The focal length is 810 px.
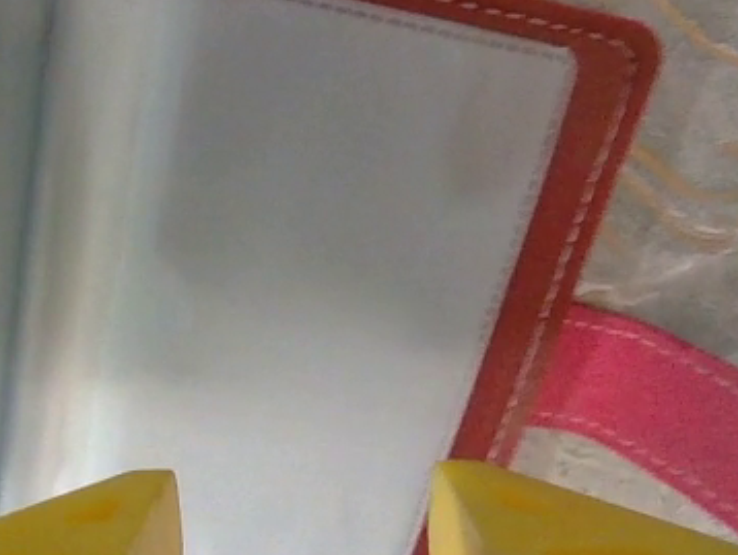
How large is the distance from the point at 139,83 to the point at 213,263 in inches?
0.99

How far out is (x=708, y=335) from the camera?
0.132 m

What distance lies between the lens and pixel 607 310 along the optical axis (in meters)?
0.127

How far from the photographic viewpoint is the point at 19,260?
0.099m

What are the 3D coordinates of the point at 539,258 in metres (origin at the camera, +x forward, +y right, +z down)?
(0.112, 0.023, -0.003)

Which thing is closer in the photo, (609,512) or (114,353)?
(609,512)

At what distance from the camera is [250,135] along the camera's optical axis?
9.8 centimetres

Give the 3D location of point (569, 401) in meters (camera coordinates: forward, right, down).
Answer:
(0.130, 0.031, 0.019)

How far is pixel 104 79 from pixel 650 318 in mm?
88

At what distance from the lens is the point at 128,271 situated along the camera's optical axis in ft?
0.337

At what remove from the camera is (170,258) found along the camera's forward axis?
103 mm

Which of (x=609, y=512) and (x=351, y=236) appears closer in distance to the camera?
(x=609, y=512)

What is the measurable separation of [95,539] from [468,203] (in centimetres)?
6.1

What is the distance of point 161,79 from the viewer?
0.093 metres

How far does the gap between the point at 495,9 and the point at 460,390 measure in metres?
0.054

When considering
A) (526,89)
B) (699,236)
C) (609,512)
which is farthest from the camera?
(699,236)

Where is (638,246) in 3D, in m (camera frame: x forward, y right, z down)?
(0.123, 0.039, -0.005)

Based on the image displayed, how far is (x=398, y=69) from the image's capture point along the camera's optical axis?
3.87 inches

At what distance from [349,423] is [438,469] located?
2.9cm

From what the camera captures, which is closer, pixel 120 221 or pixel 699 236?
pixel 120 221

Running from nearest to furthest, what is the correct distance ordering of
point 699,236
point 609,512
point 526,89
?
1. point 609,512
2. point 526,89
3. point 699,236

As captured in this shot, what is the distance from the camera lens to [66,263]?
100 millimetres
